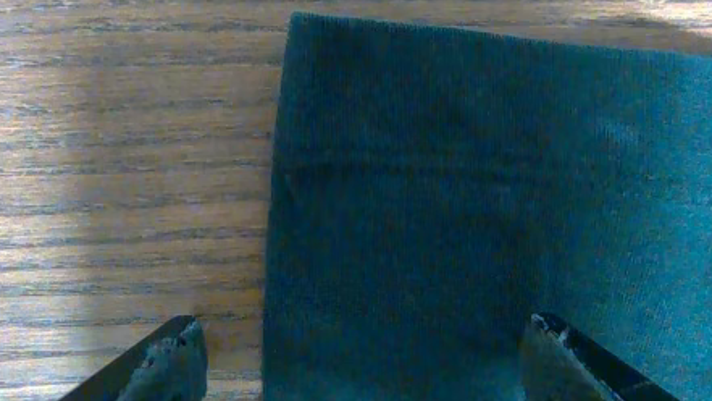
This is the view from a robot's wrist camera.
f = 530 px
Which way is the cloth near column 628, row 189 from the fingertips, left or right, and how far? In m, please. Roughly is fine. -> Measured left/right from the fingertips, the cloth near column 628, row 189 sits 0.05 m to the right.
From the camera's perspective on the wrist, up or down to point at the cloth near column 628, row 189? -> Per the wrist feed, pointing the jaws at the cloth near column 628, row 189 needs a move up.
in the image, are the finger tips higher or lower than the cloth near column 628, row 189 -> In the image, the finger tips appear lower than the cloth near column 628, row 189.
